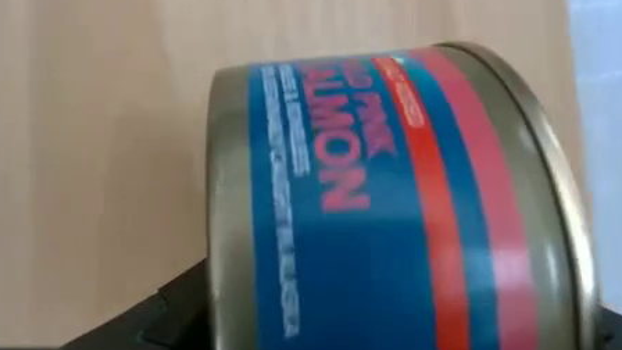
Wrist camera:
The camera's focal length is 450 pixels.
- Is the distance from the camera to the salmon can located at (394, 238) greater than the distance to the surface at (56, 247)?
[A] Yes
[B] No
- B
